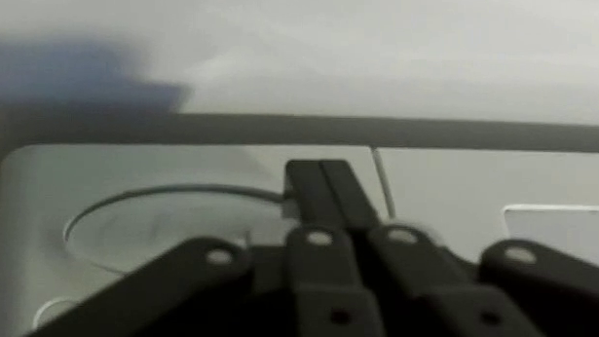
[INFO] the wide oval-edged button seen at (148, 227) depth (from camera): 0.169m
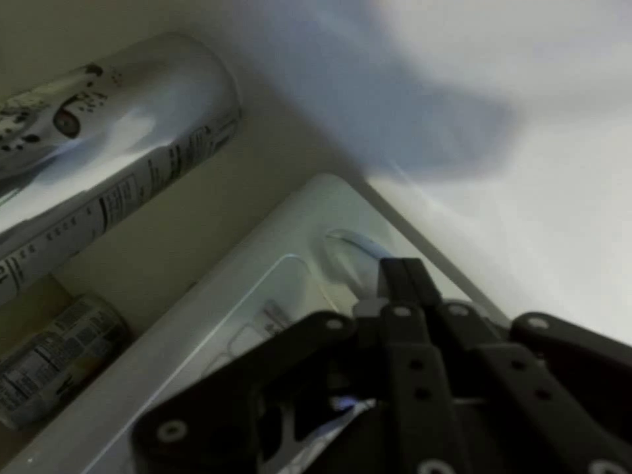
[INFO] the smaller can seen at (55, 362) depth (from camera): 0.403m
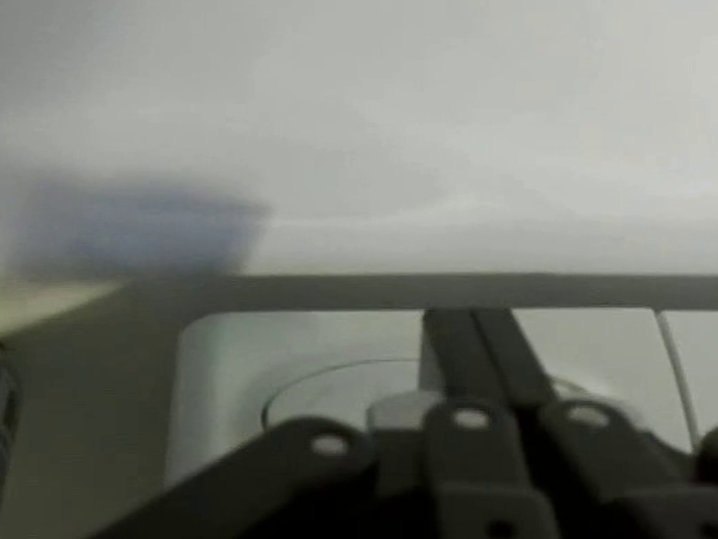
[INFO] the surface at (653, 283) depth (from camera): 0.239m
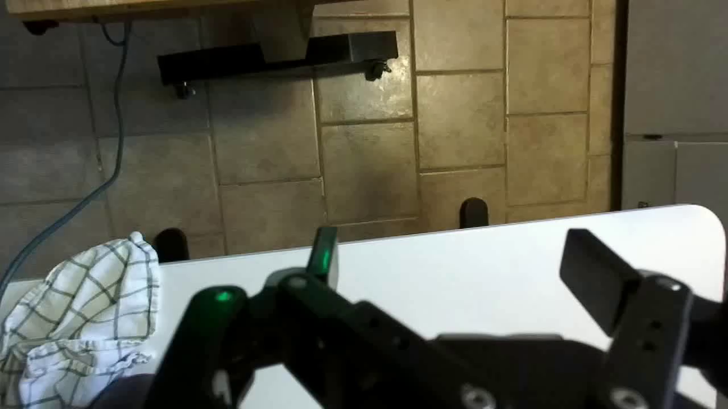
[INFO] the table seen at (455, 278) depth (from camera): 0.606m
